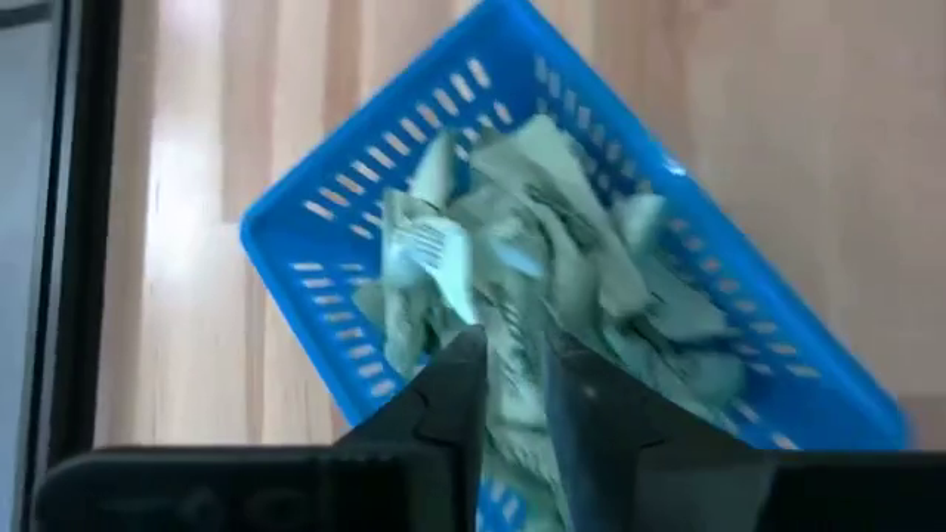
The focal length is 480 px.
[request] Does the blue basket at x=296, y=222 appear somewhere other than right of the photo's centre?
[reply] yes
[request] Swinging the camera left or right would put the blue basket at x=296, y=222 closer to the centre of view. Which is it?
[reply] left
